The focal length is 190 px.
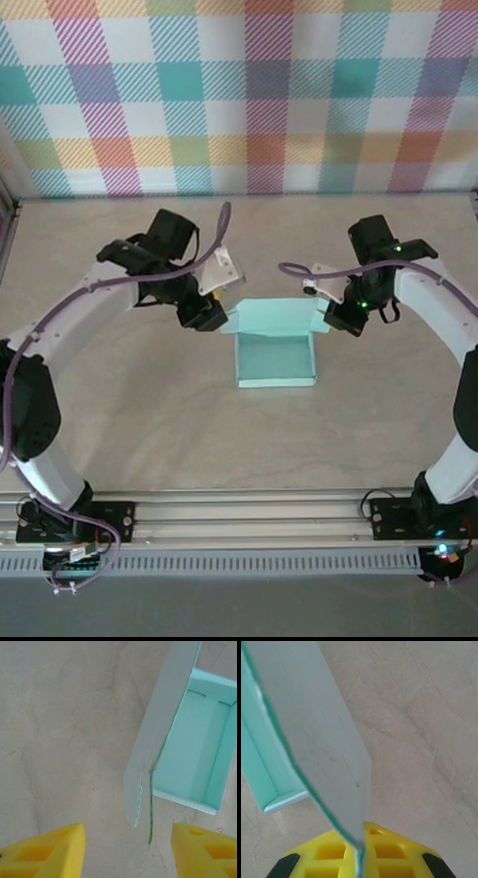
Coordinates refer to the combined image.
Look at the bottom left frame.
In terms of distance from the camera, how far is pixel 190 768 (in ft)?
0.797

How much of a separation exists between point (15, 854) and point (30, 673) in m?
0.270

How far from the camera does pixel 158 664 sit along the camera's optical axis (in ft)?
0.877

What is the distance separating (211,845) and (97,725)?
21.3cm

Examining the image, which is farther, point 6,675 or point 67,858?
point 6,675

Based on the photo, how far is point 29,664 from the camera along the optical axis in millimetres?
274

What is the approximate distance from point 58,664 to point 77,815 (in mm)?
207

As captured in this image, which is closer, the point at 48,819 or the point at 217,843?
the point at 217,843

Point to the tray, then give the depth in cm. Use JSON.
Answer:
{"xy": [196, 747], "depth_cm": 24.6}

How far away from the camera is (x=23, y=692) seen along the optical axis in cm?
26.8

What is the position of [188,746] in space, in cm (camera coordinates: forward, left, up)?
(24.7, -9.1, 1.7)

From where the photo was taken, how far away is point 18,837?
0.789ft

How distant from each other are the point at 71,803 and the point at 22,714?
0.445ft

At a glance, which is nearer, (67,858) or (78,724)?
(67,858)

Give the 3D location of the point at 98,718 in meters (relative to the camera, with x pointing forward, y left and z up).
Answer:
(0.259, 0.027, 0.054)

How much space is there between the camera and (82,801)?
244 mm

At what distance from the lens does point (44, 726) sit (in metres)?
0.260

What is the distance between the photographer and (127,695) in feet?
0.860
